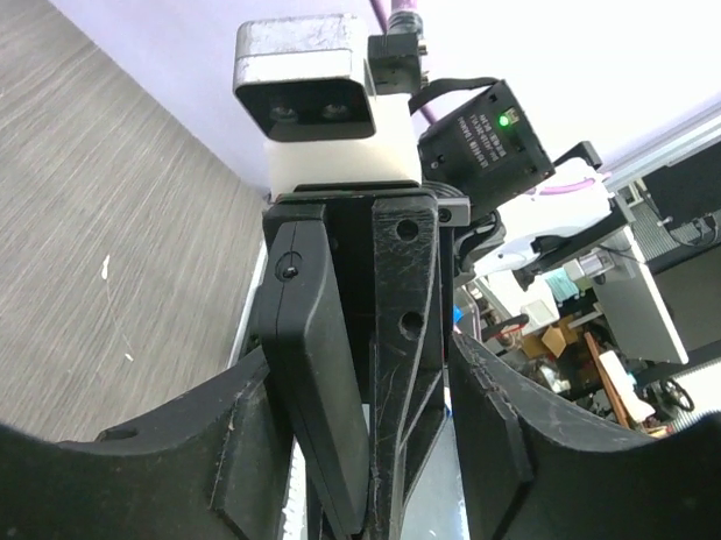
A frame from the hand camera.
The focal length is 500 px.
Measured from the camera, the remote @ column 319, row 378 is 4.5 inches away.
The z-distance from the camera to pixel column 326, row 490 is 5.4 inches.
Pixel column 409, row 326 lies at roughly 6.8 inches from the camera.
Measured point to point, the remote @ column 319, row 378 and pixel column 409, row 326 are 2.5 inches apart.
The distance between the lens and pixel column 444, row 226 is 7.4 inches.
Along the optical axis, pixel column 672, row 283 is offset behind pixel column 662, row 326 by 137.9 inches.
